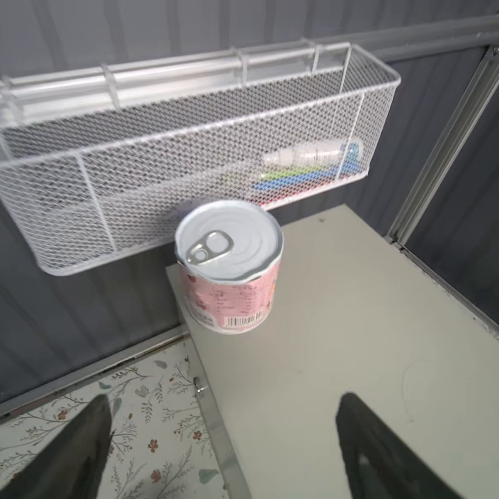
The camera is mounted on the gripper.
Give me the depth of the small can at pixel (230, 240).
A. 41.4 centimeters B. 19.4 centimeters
B
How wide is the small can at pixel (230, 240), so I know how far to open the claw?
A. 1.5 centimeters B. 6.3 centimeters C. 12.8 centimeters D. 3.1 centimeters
B
